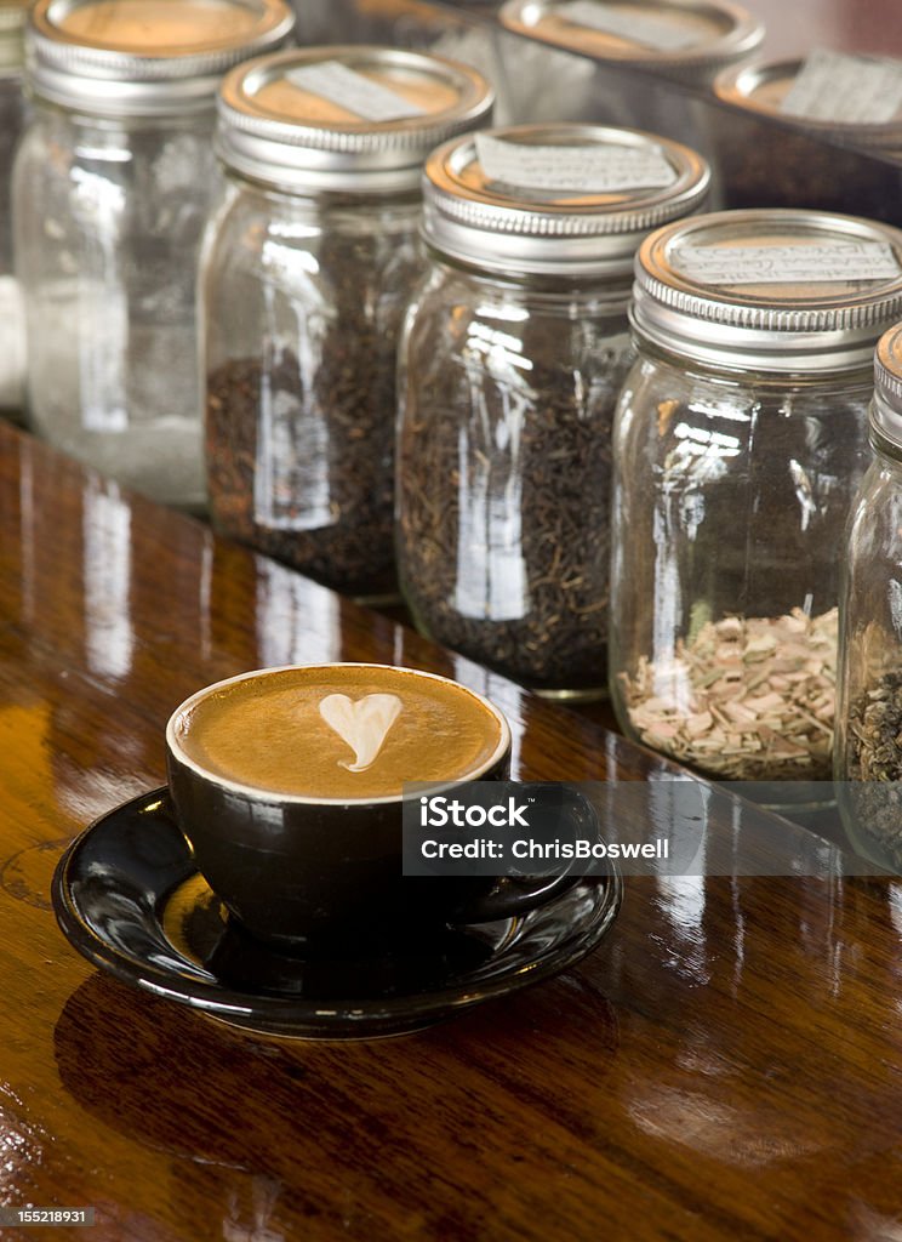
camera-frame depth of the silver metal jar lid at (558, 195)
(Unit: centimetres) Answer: Estimated at 94.9 centimetres.
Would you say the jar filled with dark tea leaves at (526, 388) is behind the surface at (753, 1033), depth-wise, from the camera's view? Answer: Yes
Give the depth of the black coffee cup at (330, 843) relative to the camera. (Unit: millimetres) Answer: Approximately 745 millimetres.
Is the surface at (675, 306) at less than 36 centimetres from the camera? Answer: No
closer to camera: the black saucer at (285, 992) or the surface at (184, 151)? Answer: The black saucer at (285, 992) is closer to the camera.
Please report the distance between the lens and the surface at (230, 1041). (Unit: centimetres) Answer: I'd say 77.2 centimetres.
